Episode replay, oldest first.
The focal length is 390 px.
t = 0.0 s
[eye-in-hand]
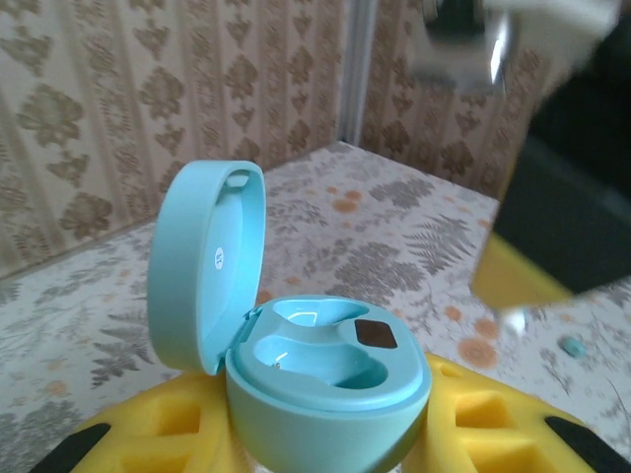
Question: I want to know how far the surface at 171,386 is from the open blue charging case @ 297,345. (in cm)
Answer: 2.5

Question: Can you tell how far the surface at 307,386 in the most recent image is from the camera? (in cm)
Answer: 6.0

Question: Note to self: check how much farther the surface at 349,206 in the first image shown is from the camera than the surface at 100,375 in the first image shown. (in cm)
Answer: 27.0

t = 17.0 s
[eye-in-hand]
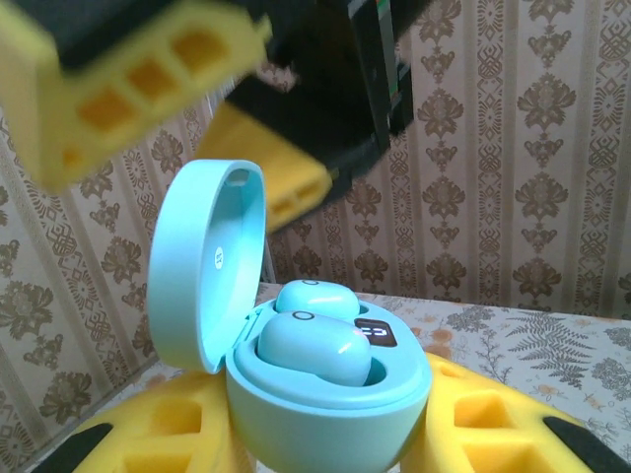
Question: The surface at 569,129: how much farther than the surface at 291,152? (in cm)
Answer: 38.2

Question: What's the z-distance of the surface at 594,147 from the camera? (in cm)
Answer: 51.3

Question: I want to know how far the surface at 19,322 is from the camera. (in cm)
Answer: 46.2

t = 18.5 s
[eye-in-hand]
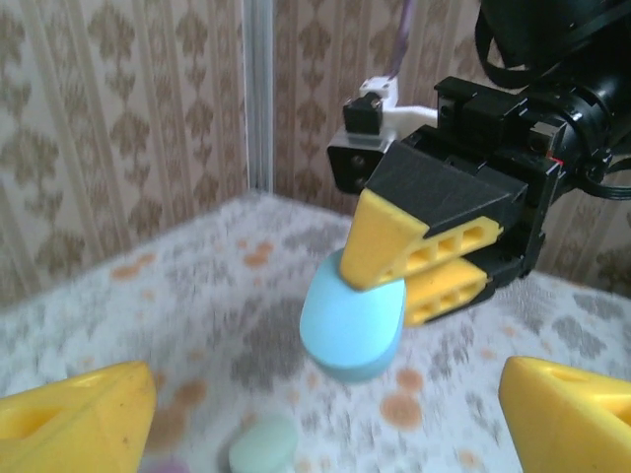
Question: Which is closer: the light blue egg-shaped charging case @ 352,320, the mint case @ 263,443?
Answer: light blue egg-shaped charging case

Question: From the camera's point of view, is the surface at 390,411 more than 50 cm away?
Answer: no

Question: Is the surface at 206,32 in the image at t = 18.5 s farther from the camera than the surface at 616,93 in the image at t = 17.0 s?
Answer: yes

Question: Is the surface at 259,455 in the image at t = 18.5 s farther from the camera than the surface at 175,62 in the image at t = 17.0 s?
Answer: yes

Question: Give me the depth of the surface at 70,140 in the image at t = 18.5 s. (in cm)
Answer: 50.1

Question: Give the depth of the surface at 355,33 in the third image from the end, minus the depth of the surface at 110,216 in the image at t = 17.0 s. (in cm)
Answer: 19.9

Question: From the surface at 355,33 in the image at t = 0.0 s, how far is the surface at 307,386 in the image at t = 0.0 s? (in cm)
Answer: 82.6

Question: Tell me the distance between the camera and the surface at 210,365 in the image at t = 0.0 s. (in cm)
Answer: 6.7

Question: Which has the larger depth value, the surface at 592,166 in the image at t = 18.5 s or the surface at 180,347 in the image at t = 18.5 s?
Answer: surface at 180,347 in the image at t = 18.5 s

